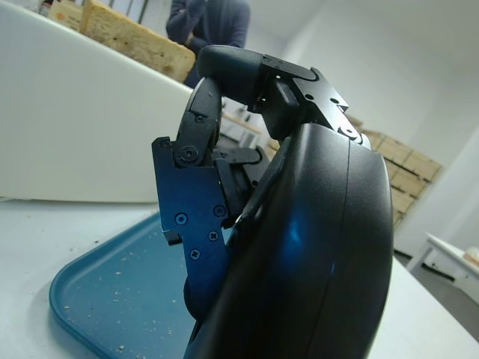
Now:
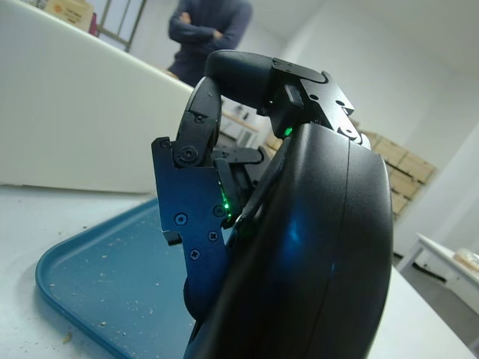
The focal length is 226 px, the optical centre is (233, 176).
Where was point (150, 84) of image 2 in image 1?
[160, 92]
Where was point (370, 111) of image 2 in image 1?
[374, 109]
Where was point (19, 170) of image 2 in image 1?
[28, 184]
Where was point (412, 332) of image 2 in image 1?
[430, 338]
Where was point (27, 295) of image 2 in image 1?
[41, 319]
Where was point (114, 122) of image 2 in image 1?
[124, 132]
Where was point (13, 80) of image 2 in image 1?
[20, 92]
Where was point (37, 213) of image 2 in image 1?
[48, 229]
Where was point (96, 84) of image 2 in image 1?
[106, 94]
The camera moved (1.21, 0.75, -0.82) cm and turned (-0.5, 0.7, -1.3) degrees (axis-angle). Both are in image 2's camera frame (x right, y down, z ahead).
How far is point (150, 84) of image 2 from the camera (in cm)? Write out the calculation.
Match in image 1: (160, 92)
Lens distortion: small
With the camera's turn undone = (160, 92) rotated by (0.5, -0.7, 1.3) degrees = (159, 88)
Disparity in x = 159 - 150 = 9 px, too small to triangulate
Estimated depth ~ 24.3 cm
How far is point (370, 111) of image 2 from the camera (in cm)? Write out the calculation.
Match in image 1: (374, 109)
Lens distortion: small
With the camera's turn undone = (374, 109) rotated by (0.5, -0.7, 1.3) degrees = (372, 111)
Disparity in x = 372 - 370 = 2 px, too small to triangulate
Estimated depth ~ 303.5 cm
